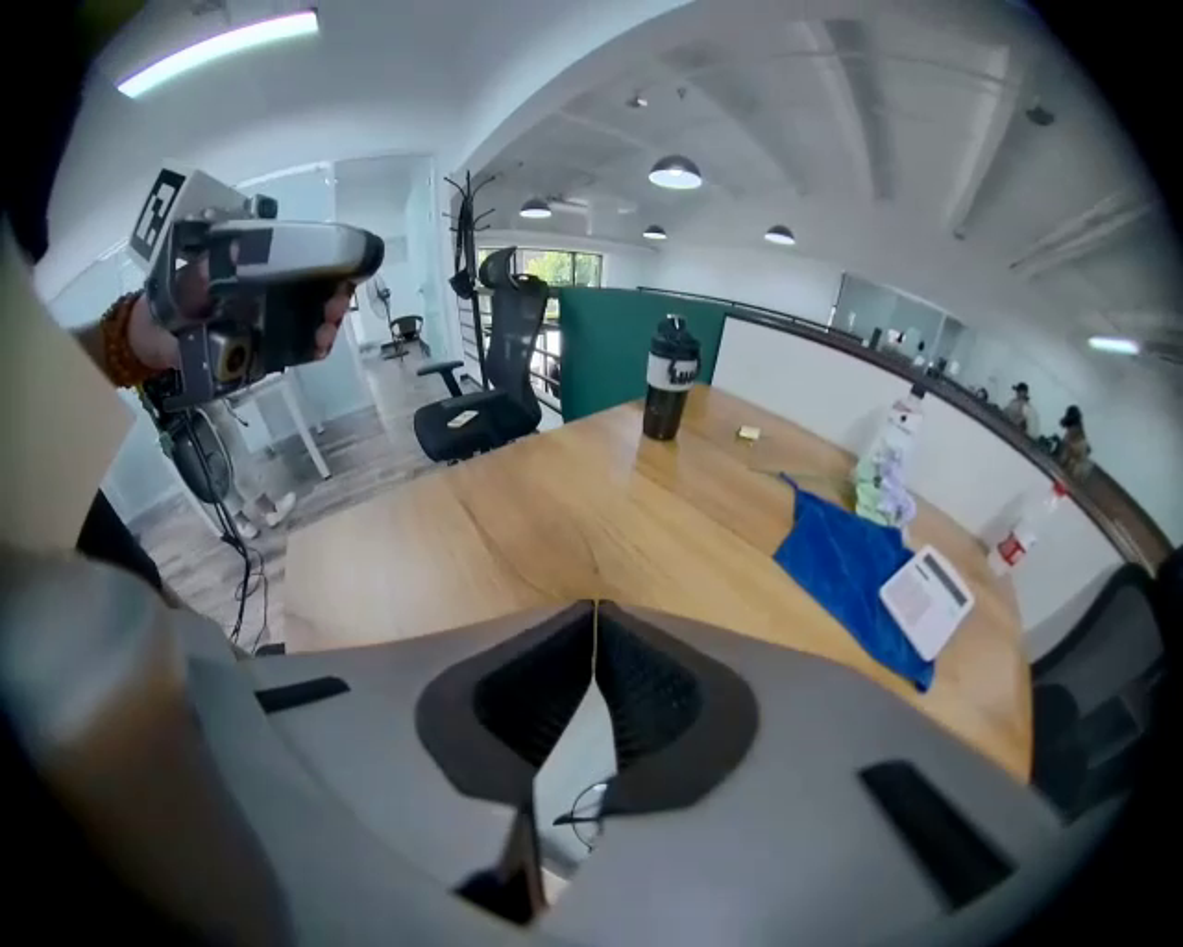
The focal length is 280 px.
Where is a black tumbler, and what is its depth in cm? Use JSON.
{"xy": [670, 383], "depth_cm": 43.4}
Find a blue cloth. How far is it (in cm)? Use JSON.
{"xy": [841, 565], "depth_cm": 27.3}
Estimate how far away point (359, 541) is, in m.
0.294
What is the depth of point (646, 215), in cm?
466.9
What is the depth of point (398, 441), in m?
2.005
